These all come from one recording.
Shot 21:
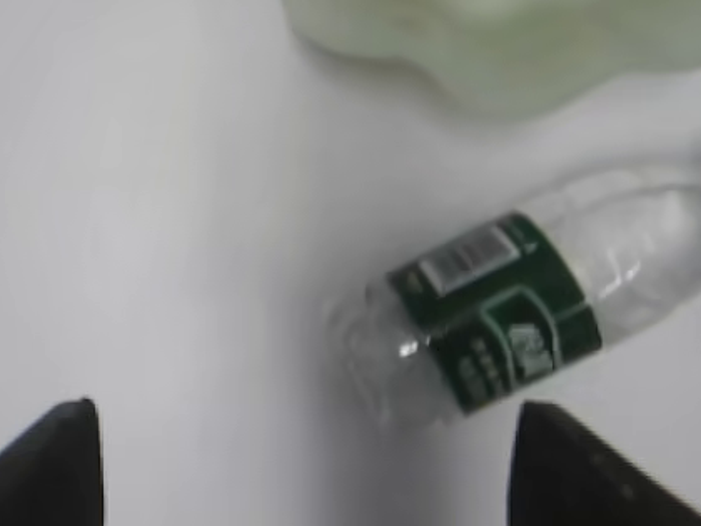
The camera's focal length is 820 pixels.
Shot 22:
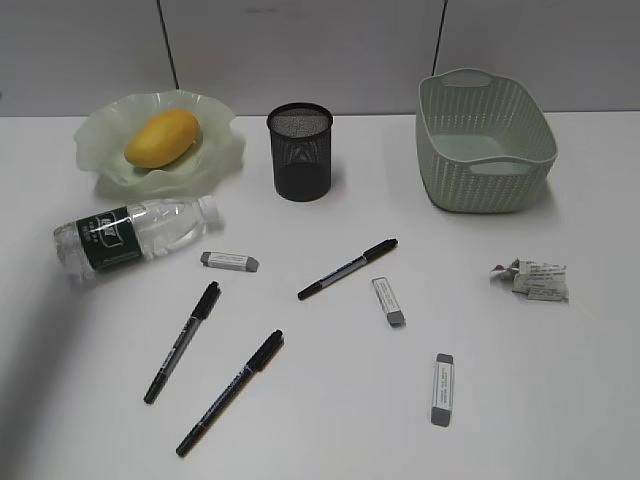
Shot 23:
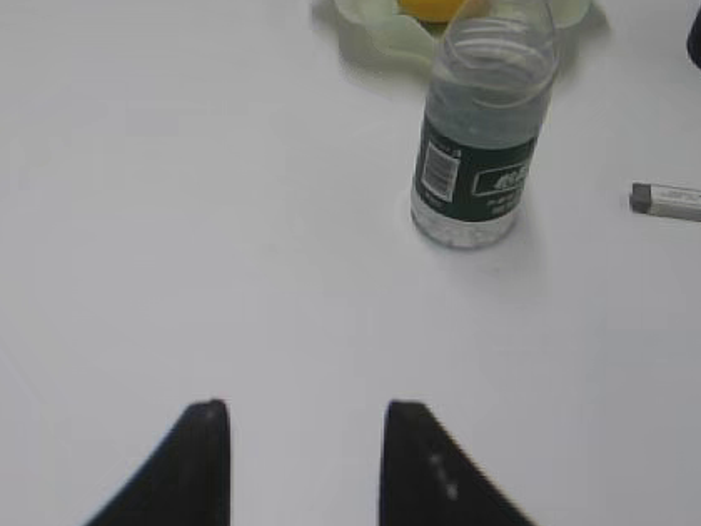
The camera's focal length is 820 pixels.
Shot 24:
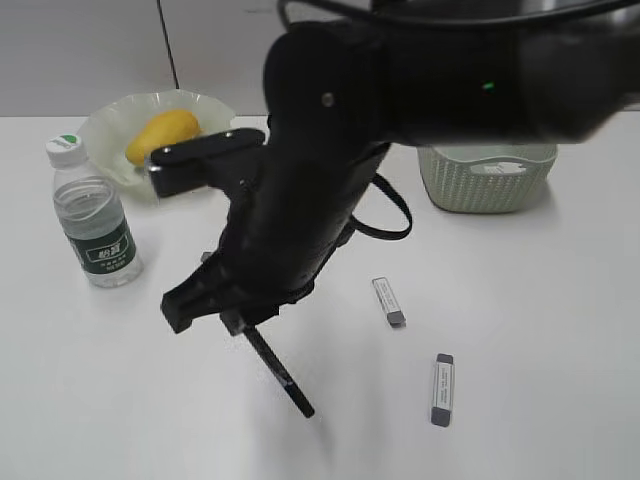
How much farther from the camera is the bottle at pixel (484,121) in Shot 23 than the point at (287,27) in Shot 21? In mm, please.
75
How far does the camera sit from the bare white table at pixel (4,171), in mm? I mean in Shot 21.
313
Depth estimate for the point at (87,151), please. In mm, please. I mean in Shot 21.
315
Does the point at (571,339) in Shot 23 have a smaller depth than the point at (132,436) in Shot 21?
no
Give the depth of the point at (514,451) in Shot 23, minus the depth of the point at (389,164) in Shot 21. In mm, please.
58
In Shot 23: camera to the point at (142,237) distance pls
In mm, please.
455
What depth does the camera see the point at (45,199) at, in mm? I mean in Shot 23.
471
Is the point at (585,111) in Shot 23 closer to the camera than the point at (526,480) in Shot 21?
no
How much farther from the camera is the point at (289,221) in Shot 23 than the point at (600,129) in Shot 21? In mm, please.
136
